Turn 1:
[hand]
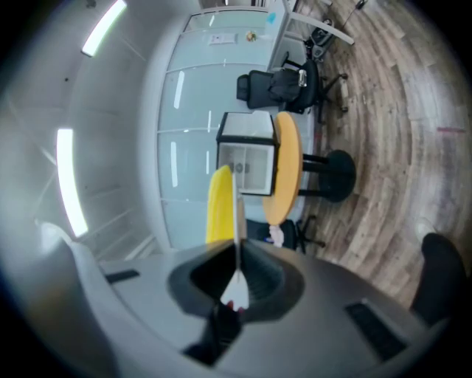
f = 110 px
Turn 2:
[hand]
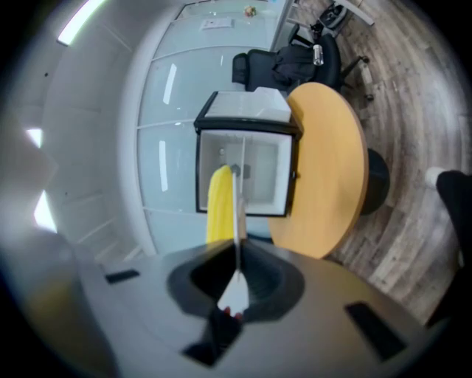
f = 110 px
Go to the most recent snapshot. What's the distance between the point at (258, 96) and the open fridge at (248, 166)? 409 mm.
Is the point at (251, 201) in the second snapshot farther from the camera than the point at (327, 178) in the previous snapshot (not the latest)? No.
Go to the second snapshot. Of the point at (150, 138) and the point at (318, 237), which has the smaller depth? The point at (318, 237).
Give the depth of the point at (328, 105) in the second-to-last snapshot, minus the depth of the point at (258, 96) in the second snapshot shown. 384 mm.
